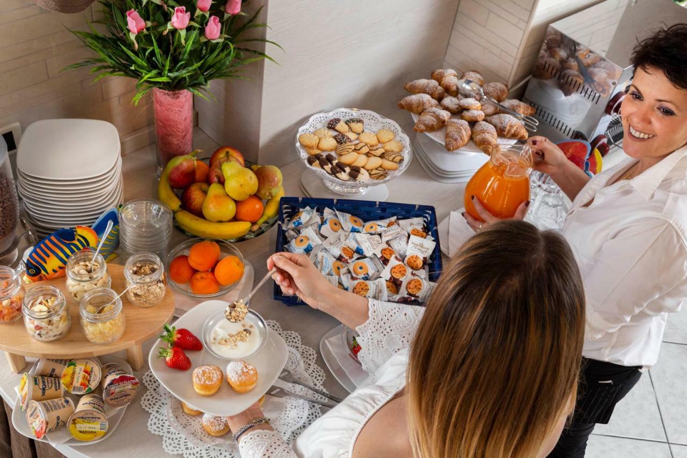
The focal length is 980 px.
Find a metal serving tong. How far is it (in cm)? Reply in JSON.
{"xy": [478, 90], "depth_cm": 245.2}
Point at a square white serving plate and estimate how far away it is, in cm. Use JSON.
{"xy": [204, 357], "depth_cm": 186.4}
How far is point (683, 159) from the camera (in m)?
1.848
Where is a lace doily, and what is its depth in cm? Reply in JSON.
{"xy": [272, 408], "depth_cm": 185.9}
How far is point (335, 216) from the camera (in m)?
2.158
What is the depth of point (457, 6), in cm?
255.9
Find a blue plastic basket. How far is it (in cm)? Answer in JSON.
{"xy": [362, 213], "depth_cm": 219.0}
